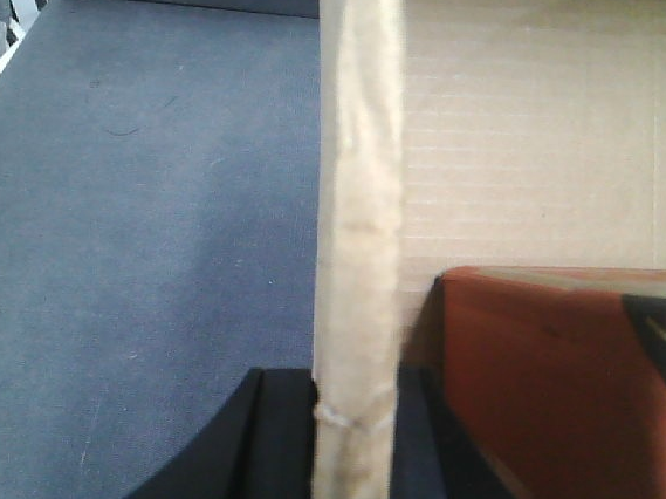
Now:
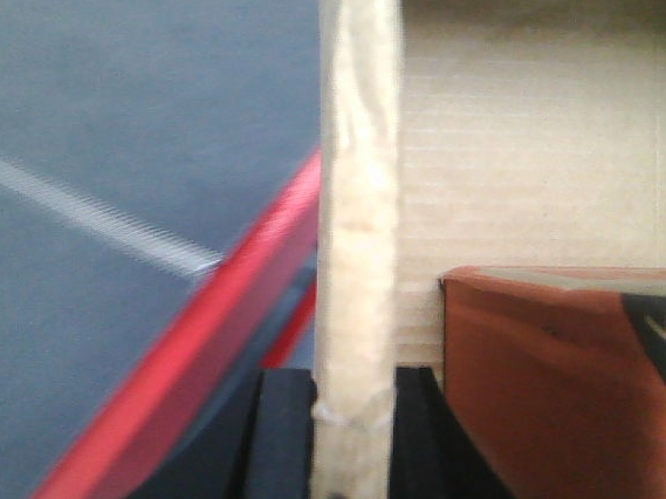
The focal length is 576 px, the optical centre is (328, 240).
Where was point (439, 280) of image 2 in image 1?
[438, 280]
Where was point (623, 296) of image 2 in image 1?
[623, 298]
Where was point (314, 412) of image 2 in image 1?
[315, 413]
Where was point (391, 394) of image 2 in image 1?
[393, 395]
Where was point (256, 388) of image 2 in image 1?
on the gripper
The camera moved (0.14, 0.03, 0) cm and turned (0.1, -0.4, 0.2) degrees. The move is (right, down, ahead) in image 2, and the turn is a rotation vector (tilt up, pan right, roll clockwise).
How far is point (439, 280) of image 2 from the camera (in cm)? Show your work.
In image 1: (438, 280)
Lens distortion: small
Without the rotation = (438, 280) rotated by (-0.1, 0.4, -0.2) degrees = (442, 281)
Parallax in x = 442 − 439 = 3 px, too small to triangulate
Estimated depth ≈ 25.9 cm
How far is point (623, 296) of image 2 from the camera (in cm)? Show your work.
In image 1: (623, 298)
Lens distortion: small
Without the rotation = (623, 298) rotated by (-0.1, 0.4, -0.2) degrees = (628, 298)
Parallax in x = 628 − 623 = 5 px, too small to triangulate
Estimated depth ≈ 11.8 cm
